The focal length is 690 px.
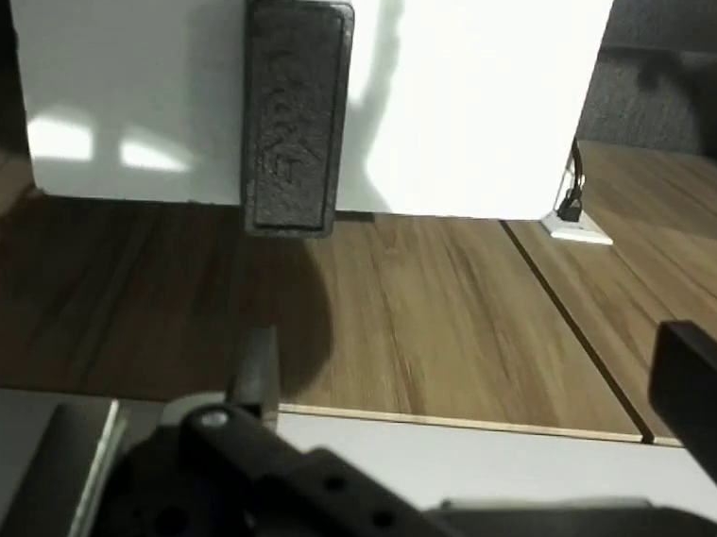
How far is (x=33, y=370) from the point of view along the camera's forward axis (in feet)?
1.613

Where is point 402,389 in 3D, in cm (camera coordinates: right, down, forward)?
(3.4, 9.4, 54.0)

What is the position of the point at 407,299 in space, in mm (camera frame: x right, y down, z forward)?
(47, 30, 670)

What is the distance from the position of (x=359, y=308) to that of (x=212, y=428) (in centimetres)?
53.2

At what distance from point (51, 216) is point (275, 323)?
0.949 feet

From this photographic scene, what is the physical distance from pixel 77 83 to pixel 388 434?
1.009ft

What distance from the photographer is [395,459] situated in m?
0.480

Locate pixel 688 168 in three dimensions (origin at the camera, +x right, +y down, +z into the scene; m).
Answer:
(0.617, -0.187, 1.316)

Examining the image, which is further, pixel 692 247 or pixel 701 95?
pixel 701 95

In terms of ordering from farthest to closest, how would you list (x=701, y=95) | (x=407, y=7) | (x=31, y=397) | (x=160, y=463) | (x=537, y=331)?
1. (x=701, y=95)
2. (x=537, y=331)
3. (x=31, y=397)
4. (x=407, y=7)
5. (x=160, y=463)

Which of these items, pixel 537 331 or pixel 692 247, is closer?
pixel 537 331

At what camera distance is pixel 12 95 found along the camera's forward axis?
1.025 m

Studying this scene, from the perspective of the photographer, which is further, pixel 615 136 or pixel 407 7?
pixel 615 136

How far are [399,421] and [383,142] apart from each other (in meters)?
0.225

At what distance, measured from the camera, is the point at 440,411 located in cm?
52.1

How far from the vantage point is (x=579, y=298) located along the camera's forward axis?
737 millimetres

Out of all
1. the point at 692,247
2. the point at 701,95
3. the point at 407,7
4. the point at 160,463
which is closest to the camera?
the point at 160,463

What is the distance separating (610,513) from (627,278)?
2.500ft

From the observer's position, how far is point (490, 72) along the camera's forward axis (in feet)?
1.217

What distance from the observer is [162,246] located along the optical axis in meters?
0.690

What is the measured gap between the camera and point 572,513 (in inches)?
3.73

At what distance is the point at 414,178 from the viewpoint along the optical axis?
1.297 ft

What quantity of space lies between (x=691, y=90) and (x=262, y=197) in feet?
4.135
